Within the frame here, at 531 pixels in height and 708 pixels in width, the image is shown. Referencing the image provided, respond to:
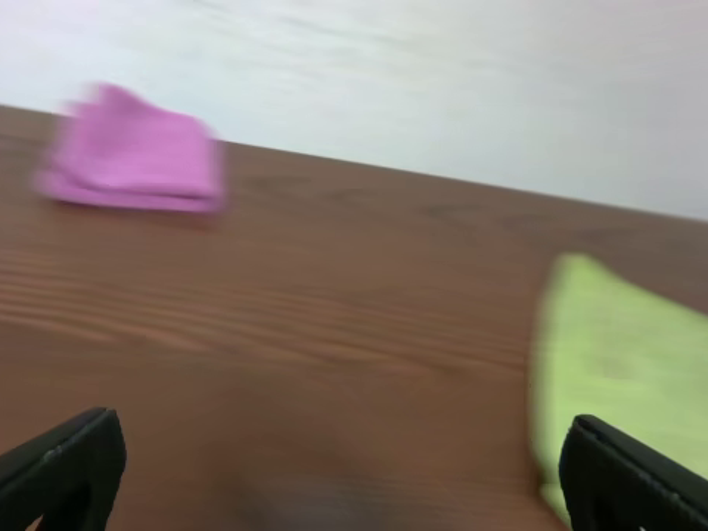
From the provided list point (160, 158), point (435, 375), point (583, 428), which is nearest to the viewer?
point (583, 428)

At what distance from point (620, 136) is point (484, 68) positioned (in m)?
0.220

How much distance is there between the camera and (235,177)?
526mm

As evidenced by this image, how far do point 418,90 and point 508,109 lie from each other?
0.124 meters

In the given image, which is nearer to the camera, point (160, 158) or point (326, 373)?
point (326, 373)

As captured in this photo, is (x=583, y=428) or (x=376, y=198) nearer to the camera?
(x=583, y=428)

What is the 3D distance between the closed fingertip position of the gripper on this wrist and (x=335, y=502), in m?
0.181

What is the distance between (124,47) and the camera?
0.570m

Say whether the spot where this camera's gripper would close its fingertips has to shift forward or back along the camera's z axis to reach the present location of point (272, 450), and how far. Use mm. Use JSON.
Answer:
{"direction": "forward", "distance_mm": 172}

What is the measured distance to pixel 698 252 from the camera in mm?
617

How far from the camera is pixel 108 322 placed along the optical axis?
31.8cm

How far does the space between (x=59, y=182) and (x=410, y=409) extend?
0.348 metres

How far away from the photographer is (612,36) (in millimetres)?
596

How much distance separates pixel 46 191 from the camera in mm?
403

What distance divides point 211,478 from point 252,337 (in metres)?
0.108

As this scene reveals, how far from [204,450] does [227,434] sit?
0.016 m

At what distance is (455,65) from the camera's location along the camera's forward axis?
0.605m

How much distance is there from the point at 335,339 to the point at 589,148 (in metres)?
0.515

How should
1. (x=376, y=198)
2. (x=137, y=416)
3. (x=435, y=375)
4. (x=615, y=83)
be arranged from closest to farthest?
(x=137, y=416), (x=435, y=375), (x=376, y=198), (x=615, y=83)

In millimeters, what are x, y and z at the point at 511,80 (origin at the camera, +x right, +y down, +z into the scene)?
(200, -237, 618)

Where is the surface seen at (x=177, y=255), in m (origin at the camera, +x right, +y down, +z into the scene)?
(-0.146, -0.008, 0.392)

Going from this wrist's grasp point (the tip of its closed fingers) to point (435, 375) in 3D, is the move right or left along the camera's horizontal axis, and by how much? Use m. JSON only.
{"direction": "right", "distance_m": 0.062}

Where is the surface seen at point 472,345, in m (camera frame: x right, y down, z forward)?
(0.093, 0.063, 0.378)

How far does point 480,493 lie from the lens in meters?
0.275

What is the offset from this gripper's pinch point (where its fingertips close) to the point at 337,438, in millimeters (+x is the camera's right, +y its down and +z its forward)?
(-6, 69, 188)

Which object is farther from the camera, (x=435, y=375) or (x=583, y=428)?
(x=435, y=375)

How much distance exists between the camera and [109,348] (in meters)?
0.300
